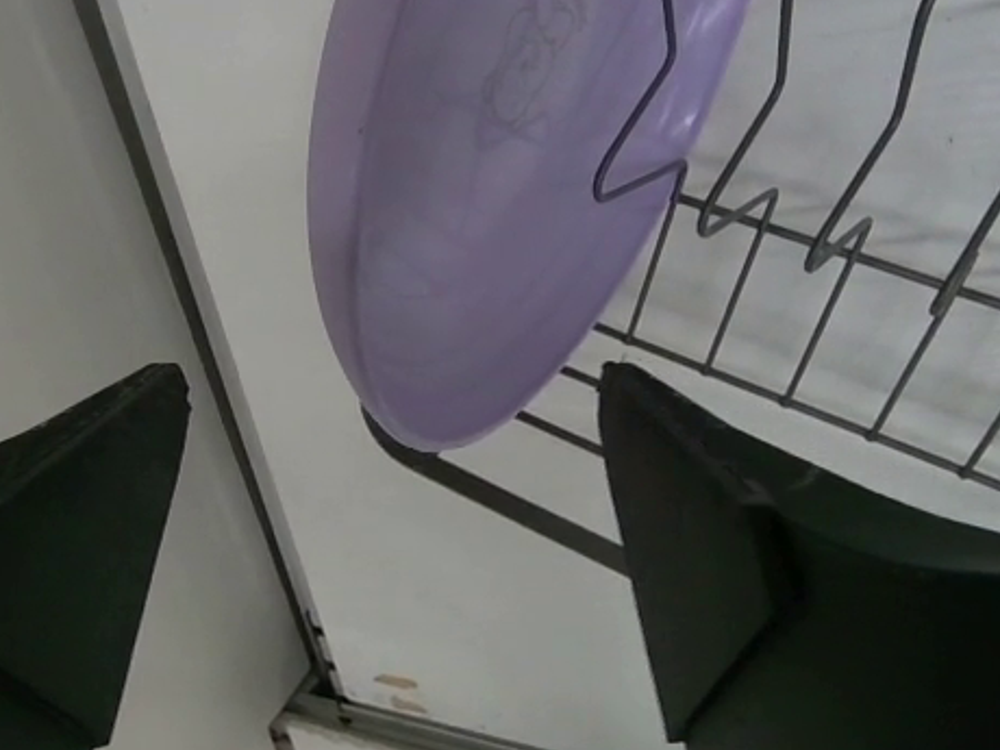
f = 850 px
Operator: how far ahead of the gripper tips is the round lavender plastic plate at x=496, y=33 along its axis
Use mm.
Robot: about 74 mm
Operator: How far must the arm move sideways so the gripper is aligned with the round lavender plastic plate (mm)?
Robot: 23 mm to the right
